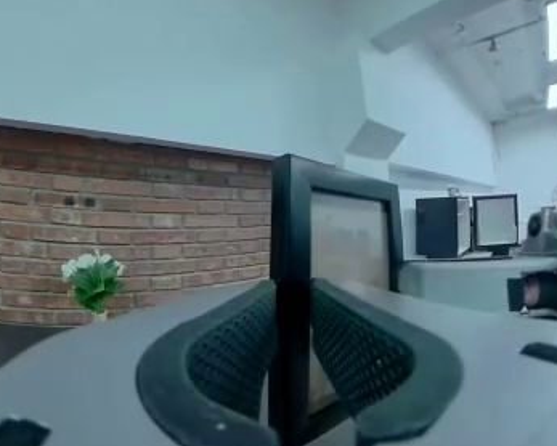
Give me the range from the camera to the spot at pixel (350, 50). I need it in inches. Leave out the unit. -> 40.2
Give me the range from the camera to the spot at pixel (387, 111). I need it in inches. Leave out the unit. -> 43.6
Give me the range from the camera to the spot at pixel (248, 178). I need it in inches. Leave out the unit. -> 42.9
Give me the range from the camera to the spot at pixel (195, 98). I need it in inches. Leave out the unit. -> 31.0
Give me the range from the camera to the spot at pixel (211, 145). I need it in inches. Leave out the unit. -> 33.3
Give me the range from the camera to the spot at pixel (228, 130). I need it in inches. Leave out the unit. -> 34.5
